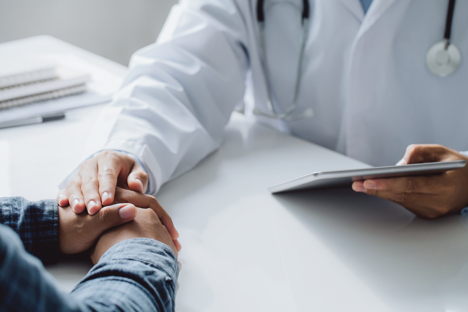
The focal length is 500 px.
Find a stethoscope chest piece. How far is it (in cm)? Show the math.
Location: (443, 59)
Edge pixels: (430, 70), (457, 47)
Apparent size = √((457 − 430)² + (70 − 47)²) = 35 px
Physical size ≈ 4.5 cm
Distance from the camera = focal length × physical size / apparent size = 500 × 4.5 / 35 = 64.3 cm
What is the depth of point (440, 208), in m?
0.491
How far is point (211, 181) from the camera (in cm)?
55.9
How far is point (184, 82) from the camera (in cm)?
65.5
